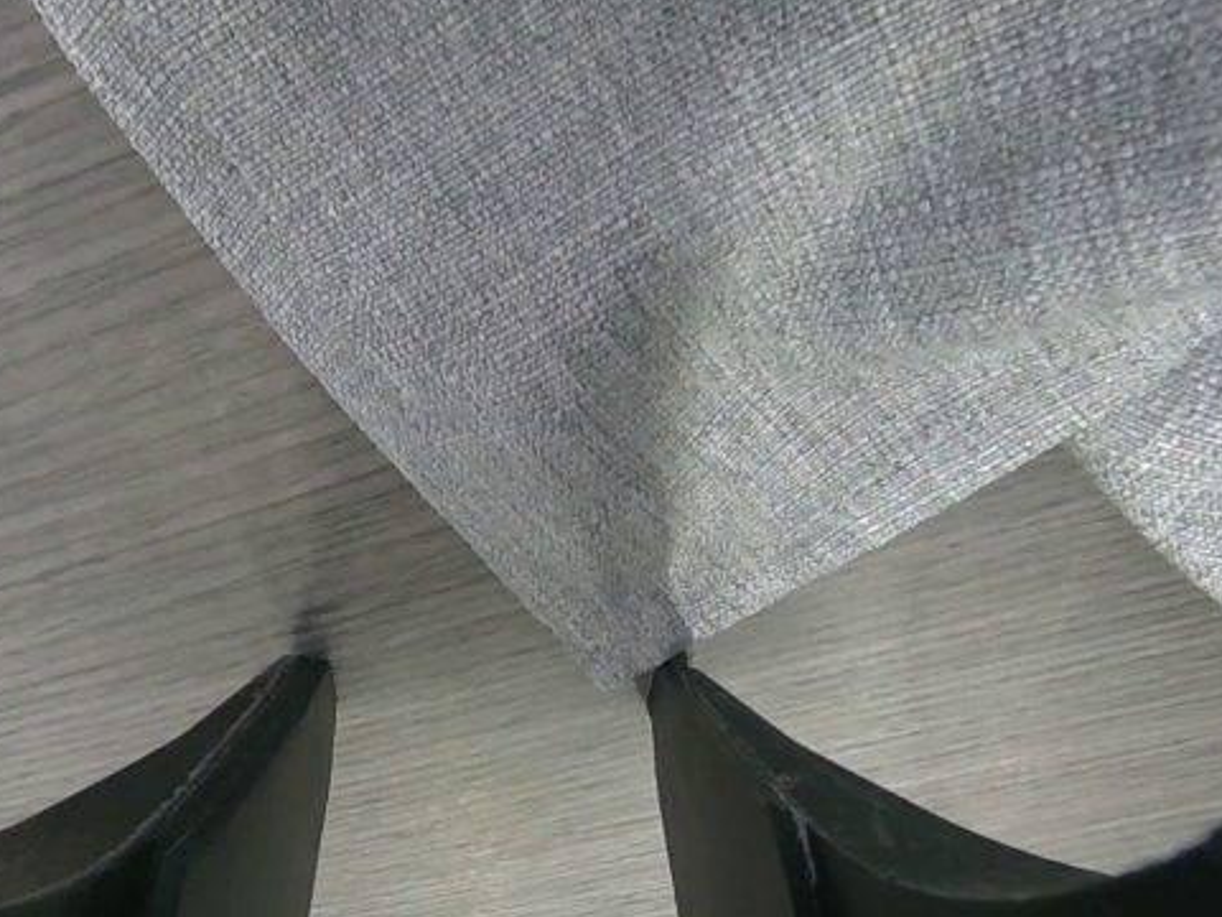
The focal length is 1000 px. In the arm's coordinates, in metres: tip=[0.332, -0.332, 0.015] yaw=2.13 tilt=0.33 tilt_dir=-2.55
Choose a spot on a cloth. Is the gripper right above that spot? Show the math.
Cloth: at (701, 258)
Going straight down, the gripper lands at: (491, 677)
Gap right in the picture ≈ 0.024 m
Gap up in the picture ≈ 0.064 m
Picture right, in the arm's axes = (cos(yaw), sin(yaw)) = (cos(2.13), sin(2.13)) = (-0.531, 0.848)
Picture up, in the arm's axes = (-sin(yaw), cos(yaw)) = (-0.848, -0.531)
Move = gap right · picture right + gap up · picture up = 0.024 · (-0.531, 0.848) + 0.064 · (-0.848, -0.531) = (-0.067, -0.014) m
Target = tip + move = (0.332, -0.332) + (-0.067, -0.014) = (0.265, -0.346) m
Distance to move = √((-0.067)² + (-0.014)²) = 0.068 m
Lined up (within 0.02 m)? 0.068 ≥ 0.02, so no
